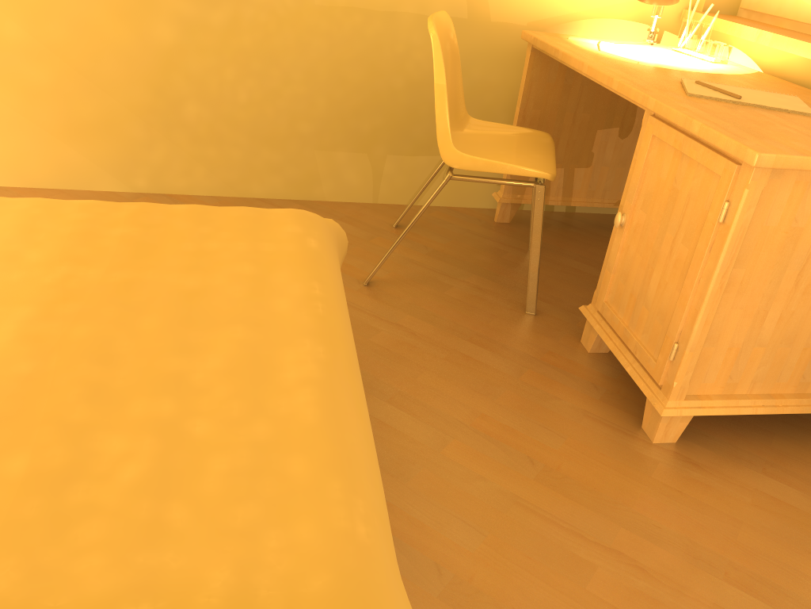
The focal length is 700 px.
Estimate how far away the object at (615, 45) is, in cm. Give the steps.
Endpoints: (569, 41), (653, 48)
True size ≈ 28.7 cm
Apparent size = √((653 - 569)² + (48 - 41)²) = 84 px
Distance = focal length · true size / apparent size = 700 · 28.7 / 84 = 239.2 cm
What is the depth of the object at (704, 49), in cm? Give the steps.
Endpoints: (678, 47), (726, 63)
True size ≈ 17.3 cm
Apparent size = √((726 - 678)² + (63 - 47)²) = 51 px
Distance = focal length · true size / apparent size = 700 · 17.3 / 51 = 237.5 cm
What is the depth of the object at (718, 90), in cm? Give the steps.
Endpoints: (695, 81), (741, 98)
True size ≈ 12.6 cm
Apparent size = √((741 - 695)² + (98 - 81)²) = 49 px
Distance = focal length · true size / apparent size = 700 · 12.6 / 49 = 180.0 cm
